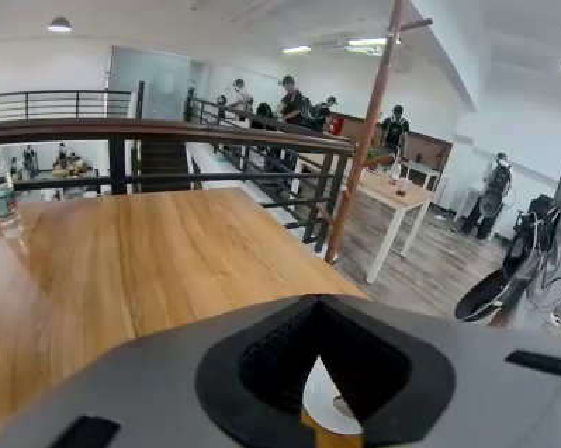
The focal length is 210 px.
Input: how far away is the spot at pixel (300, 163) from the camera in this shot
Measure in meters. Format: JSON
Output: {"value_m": 1.969}
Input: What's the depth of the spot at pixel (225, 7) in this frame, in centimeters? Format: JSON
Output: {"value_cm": 348.1}
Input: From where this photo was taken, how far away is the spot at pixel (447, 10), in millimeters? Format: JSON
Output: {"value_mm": 940}
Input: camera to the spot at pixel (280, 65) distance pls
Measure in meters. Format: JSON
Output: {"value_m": 5.052}
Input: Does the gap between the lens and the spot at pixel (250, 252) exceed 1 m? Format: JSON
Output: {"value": false}
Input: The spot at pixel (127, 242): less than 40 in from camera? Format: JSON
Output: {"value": true}
